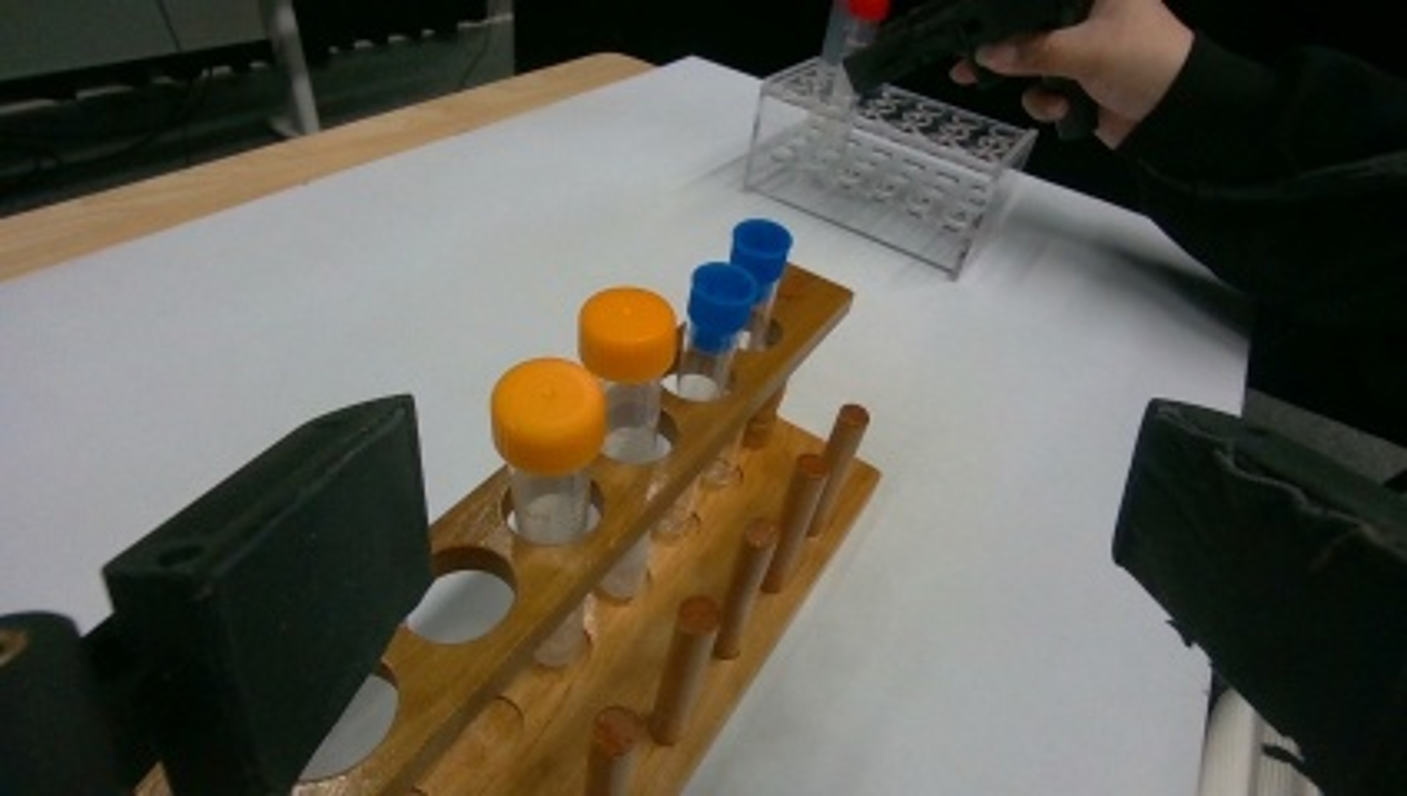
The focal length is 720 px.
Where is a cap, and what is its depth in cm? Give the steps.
Position in the image: (549, 402)
Endpoints: (549, 359), (549, 472)
Size in pixels = 472 - 359 = 113 px
Real size: about 2.1 cm
Distance from the camera = focal length * real size / size in pixels = 720 * 2.1 / 113 = 13.4 cm
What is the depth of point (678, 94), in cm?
61.0
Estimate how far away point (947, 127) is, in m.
0.442
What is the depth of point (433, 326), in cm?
33.9
